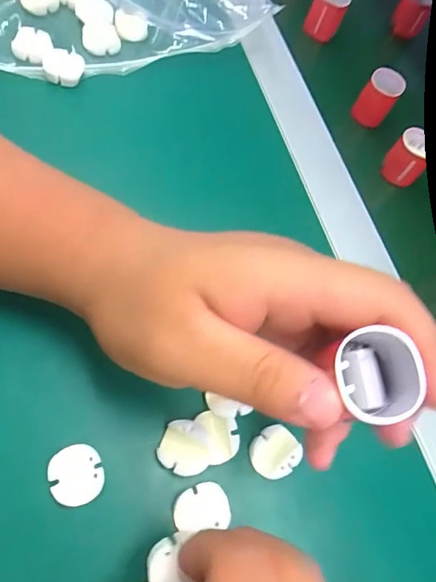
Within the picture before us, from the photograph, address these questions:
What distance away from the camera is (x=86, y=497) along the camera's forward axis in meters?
0.22

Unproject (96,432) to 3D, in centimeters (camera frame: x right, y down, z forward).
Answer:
(-6.5, 7.5, 23.9)

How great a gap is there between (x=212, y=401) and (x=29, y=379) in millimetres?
99

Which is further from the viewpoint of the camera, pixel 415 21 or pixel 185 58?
pixel 415 21

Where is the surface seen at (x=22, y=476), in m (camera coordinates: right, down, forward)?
(-0.100, 0.095, 0.230)

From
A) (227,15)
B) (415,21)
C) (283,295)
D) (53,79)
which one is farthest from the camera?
(415,21)

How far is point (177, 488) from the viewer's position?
0.23 m

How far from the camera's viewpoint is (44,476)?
232 mm

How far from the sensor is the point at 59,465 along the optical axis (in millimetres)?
222

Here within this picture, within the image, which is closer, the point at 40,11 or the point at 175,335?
the point at 175,335

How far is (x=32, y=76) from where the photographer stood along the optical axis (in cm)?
32.2

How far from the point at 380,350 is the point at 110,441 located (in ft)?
0.49

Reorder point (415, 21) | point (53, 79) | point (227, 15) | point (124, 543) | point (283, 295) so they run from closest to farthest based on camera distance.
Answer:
point (283, 295) < point (124, 543) < point (53, 79) < point (227, 15) < point (415, 21)

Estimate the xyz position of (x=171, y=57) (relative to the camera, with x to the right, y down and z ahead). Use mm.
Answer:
(-36, -179, 345)

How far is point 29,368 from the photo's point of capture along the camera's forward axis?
24.0 cm

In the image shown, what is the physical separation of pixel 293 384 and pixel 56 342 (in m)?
0.15

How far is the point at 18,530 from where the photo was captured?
0.734 feet

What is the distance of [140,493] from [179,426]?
3.9 centimetres

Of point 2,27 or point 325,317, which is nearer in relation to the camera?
point 325,317

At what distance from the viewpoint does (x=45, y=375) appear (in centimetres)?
24.1

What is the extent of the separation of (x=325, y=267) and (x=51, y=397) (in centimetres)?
16.5

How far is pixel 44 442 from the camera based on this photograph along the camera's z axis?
9.25 inches

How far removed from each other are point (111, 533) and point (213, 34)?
1.127 feet
